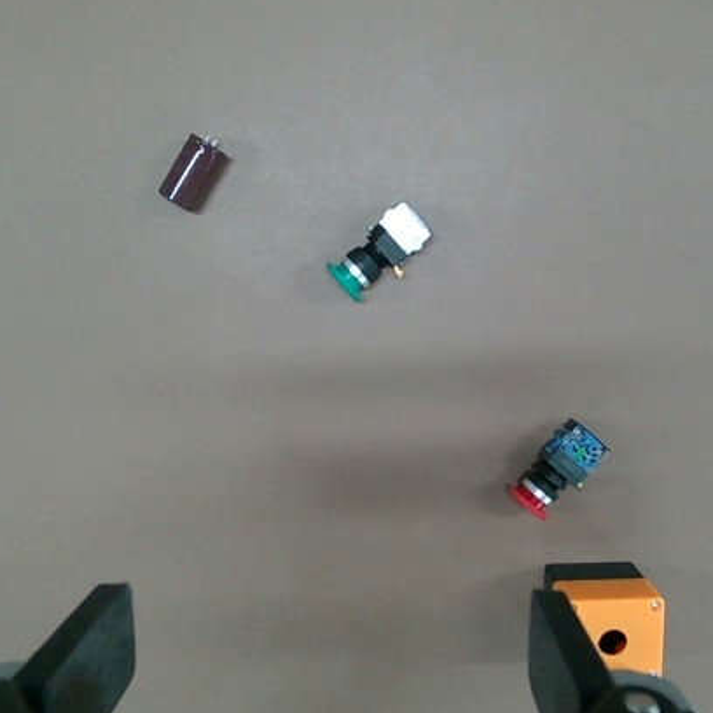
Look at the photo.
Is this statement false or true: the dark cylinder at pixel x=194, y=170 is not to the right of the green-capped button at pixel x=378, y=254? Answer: true
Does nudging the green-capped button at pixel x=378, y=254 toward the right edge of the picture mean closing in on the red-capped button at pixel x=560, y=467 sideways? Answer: yes
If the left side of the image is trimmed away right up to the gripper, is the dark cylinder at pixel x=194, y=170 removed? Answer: yes
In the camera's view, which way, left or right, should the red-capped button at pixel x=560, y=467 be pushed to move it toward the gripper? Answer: left
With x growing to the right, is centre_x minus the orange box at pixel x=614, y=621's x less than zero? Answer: yes
